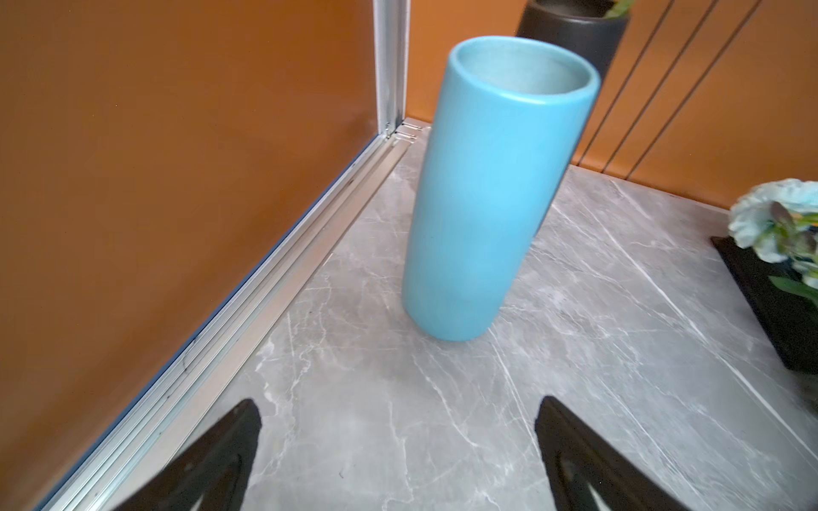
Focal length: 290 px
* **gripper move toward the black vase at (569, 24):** 0.11 m right, 0.13 m up, 0.17 m forward
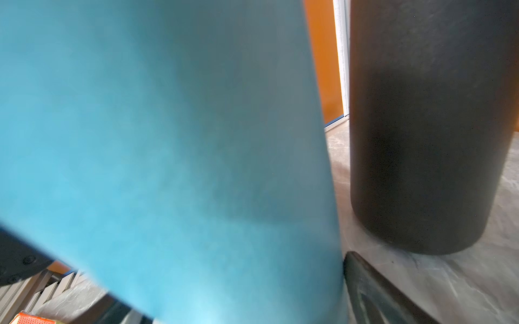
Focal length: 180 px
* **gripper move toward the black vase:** 0.09 m right, 0.09 m up, 0.04 m forward
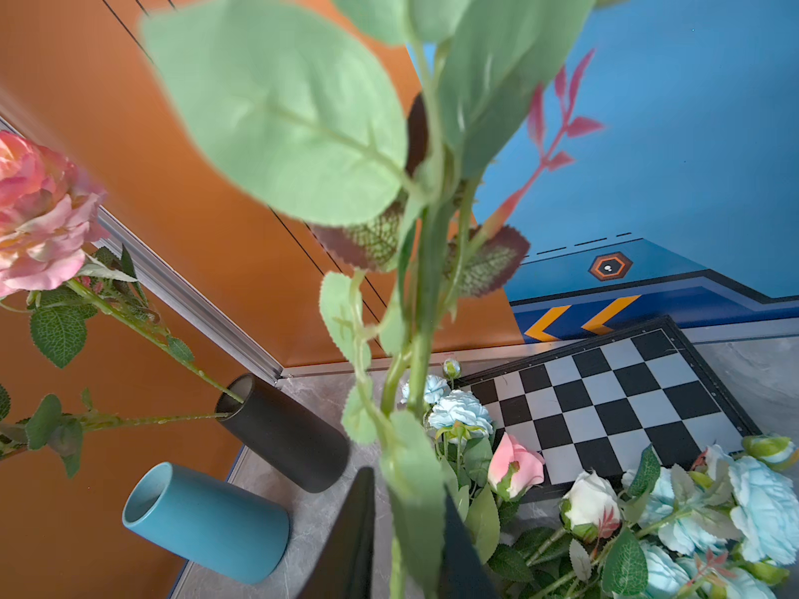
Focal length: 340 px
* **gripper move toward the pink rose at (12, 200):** 0.18 m left, 0.05 m up, 0.09 m forward
